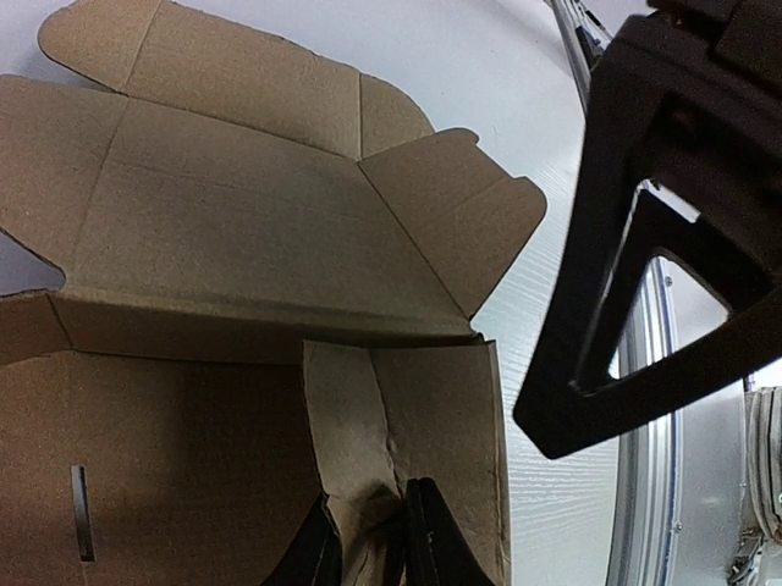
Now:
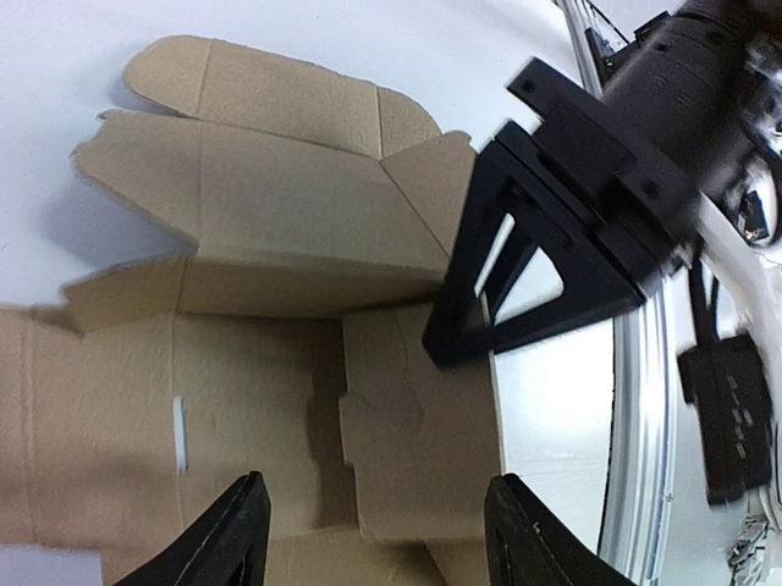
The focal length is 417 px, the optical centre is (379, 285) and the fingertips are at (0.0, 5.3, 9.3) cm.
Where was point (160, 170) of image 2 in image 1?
[45, 155]
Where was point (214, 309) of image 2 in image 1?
[122, 350]
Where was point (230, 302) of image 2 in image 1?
[141, 344]
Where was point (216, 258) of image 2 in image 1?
[94, 297]
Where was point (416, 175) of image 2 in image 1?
[405, 182]
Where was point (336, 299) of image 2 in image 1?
[291, 346]
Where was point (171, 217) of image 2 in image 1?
[29, 232]
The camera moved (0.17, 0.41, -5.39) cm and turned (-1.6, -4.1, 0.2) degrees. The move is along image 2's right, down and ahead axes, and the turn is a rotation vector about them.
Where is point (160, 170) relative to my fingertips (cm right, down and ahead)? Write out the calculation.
Match in image 1: (45, 155)
Lens distortion: too large to triangulate
Depth by eye ≈ 13.0 cm
Right of the camera ≈ -7.7 cm
Down from the camera ≈ -4.1 cm
From the fingertips = (right, down, depth) − fingertips = (-7.7, -4.1, 13.0) − (0.0, 5.3, 9.3) = (-7.7, -9.4, 3.7) cm
Between the fingers? no
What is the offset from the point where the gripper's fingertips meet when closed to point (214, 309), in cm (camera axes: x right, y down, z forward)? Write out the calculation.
Match in image 1: (122, 350)
Lens distortion: too large to triangulate
Depth by eye ≈ 16.2 cm
Right of the camera ≈ -6.8 cm
Down from the camera ≈ 1.0 cm
From the fingertips = (right, down, depth) − fingertips = (-6.8, 1.0, 16.2) − (0.0, 5.3, 9.3) = (-6.8, -4.3, 6.9) cm
Between the fingers? no
